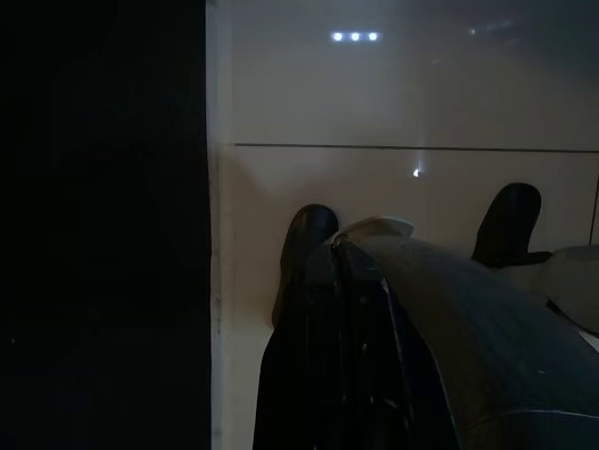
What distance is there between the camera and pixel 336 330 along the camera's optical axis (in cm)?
7.2

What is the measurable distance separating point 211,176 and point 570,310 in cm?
42.6

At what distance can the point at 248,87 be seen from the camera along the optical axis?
0.59m

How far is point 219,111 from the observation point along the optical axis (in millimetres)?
590

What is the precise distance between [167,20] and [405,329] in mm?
595

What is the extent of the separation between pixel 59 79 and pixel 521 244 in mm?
632

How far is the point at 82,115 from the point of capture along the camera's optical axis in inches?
22.59

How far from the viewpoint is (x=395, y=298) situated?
73 mm

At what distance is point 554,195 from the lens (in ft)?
2.10

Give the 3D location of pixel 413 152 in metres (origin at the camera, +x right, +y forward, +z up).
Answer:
(0.155, 0.622, 0.098)

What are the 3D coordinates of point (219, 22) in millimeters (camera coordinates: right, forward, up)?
(-100, 575, 254)

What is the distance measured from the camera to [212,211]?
23.97 inches

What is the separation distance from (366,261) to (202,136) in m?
0.54

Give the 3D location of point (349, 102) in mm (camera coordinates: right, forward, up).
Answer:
(66, 605, 161)

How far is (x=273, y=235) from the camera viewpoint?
0.62 meters

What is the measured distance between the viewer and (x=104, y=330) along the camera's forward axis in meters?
0.61

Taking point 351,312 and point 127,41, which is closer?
point 351,312

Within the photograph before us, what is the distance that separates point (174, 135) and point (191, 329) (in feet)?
0.83

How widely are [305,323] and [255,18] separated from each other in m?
0.58

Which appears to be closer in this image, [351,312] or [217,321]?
[351,312]
